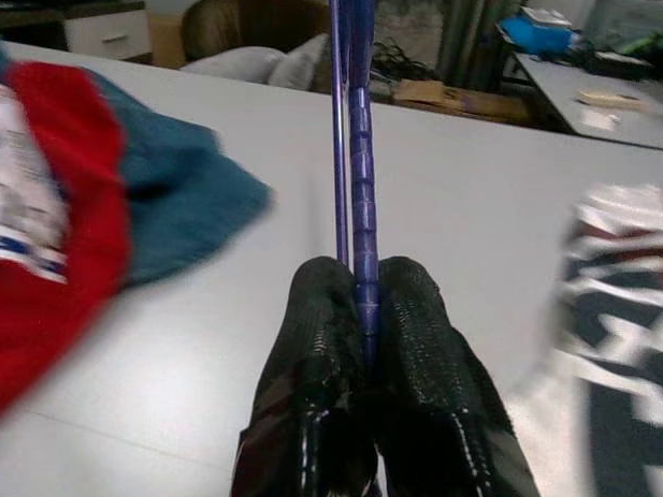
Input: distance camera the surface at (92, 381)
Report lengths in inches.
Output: Around 9.6 inches.
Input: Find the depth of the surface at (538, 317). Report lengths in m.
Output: Around 0.329 metres.
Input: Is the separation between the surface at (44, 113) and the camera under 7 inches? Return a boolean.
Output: False
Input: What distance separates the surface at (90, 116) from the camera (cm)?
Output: Around 36.3 centimetres.
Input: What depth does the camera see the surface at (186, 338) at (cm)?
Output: Around 27.6 centimetres.
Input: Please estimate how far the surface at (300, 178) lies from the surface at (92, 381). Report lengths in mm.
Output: Around 293 millimetres.
